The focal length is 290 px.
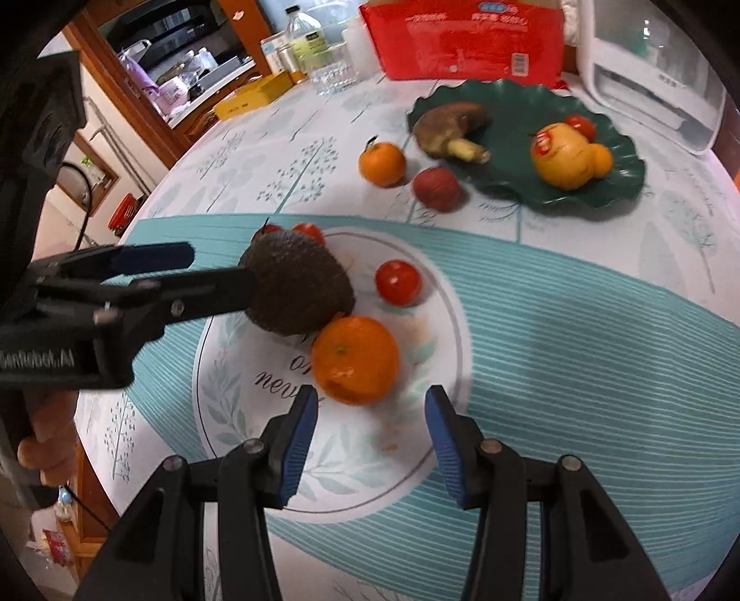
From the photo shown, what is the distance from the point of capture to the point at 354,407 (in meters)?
0.154

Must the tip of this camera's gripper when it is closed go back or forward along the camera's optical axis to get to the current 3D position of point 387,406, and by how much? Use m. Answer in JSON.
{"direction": "forward", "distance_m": 0.021}

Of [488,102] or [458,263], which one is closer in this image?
[458,263]

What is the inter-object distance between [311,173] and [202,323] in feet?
0.592

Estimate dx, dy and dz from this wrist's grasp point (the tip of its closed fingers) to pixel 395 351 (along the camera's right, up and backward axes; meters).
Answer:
(0.011, 0.020, -0.006)

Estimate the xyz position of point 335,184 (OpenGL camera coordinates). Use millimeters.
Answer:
(-33, 124, -240)

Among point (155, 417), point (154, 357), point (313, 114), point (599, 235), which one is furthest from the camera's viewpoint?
point (313, 114)

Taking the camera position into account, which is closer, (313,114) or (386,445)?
(386,445)

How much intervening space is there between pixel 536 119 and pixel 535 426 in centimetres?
30.4

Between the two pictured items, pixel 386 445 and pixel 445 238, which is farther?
pixel 445 238

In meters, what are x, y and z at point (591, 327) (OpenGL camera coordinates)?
(0.133, -0.006, -0.133)

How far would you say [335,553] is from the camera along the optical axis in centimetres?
11.9

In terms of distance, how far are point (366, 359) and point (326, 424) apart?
0.056 metres

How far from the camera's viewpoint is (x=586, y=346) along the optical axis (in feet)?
0.428

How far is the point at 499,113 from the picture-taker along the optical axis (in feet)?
0.743

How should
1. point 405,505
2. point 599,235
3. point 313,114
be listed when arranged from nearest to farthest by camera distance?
point 405,505 < point 599,235 < point 313,114

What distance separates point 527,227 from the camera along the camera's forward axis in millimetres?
172

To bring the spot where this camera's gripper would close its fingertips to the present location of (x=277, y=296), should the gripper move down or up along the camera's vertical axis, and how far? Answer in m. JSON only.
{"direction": "up", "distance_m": 0.047}

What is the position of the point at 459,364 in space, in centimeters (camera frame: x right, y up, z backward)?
(4.8, -2.6, -14.9)

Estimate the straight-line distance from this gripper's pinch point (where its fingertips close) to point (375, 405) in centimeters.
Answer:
2.5

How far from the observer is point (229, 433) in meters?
0.166

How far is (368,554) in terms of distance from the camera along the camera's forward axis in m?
0.116

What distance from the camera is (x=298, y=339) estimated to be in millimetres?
182

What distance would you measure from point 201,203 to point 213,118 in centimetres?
135.5

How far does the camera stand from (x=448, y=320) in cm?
16.1

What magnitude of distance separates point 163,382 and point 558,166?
362 millimetres

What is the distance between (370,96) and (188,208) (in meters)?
0.306
